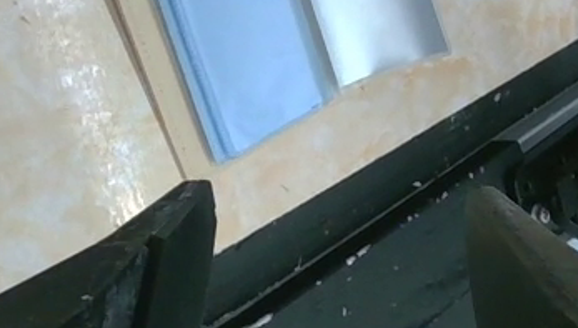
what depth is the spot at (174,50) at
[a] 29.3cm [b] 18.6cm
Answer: a
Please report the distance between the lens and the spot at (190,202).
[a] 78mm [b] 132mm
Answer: b
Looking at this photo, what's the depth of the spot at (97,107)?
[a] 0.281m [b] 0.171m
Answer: a
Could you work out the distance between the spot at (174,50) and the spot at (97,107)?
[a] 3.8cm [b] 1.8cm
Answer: a
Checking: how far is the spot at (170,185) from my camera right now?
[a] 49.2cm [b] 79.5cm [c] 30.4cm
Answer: c
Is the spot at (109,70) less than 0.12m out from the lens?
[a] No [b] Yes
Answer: a
